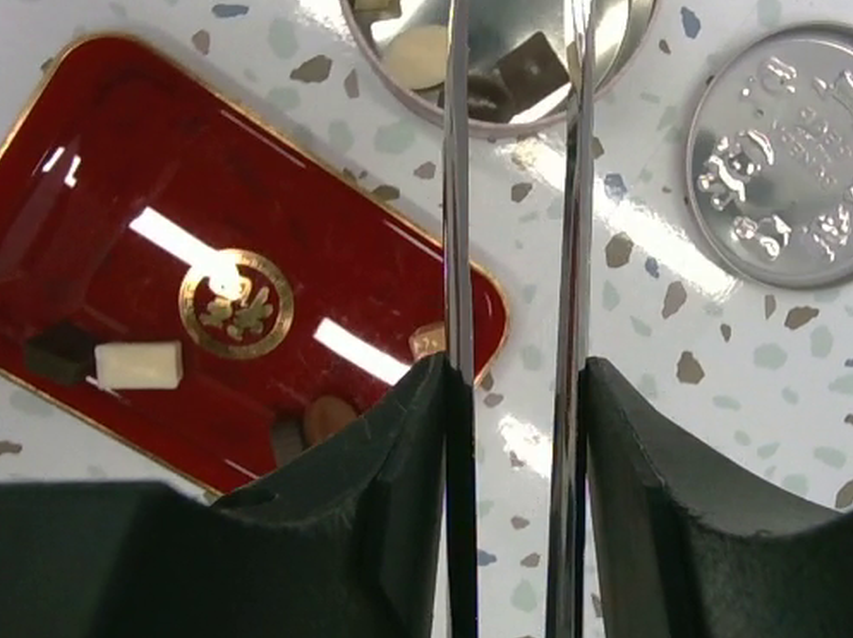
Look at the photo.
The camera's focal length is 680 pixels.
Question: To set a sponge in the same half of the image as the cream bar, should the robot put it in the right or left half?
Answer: left

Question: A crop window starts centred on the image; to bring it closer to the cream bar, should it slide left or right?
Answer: left

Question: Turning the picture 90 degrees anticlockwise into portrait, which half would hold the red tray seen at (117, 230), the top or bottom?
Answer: bottom

